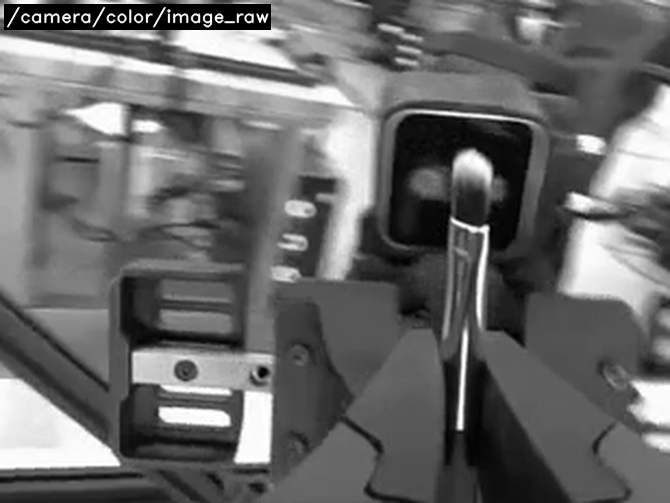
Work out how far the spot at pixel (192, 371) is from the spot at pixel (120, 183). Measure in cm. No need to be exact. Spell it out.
Two hundred sixty-one centimetres.

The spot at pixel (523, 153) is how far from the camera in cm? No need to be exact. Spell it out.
Nineteen centimetres.

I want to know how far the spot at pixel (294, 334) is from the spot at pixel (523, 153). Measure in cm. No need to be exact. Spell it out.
Eight centimetres.

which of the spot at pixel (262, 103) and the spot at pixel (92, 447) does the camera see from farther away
The spot at pixel (262, 103).

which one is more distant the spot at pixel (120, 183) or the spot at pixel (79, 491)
The spot at pixel (120, 183).

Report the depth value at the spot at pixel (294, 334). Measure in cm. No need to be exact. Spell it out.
Eighteen centimetres.

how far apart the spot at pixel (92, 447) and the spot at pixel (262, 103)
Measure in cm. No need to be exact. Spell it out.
One hundred twenty centimetres.

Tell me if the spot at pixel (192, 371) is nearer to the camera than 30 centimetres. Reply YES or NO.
YES.

